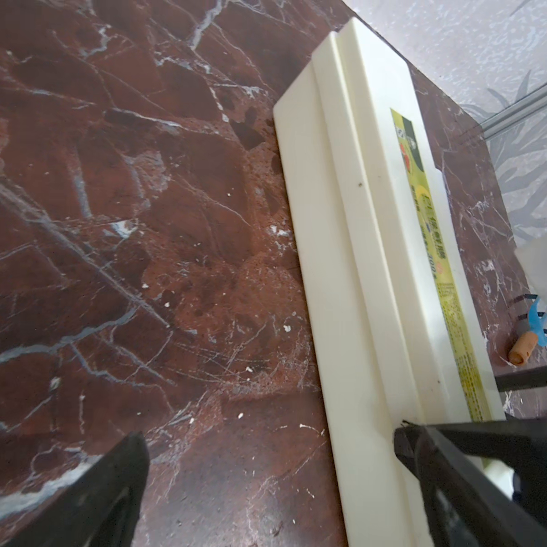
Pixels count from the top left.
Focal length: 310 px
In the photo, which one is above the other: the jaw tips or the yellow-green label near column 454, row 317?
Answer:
the yellow-green label near column 454, row 317
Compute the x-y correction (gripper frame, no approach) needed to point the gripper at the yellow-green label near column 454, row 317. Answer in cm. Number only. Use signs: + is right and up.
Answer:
11.1, -2.5
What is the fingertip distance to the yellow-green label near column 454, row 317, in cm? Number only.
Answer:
15.1
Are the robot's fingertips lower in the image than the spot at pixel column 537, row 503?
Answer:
no
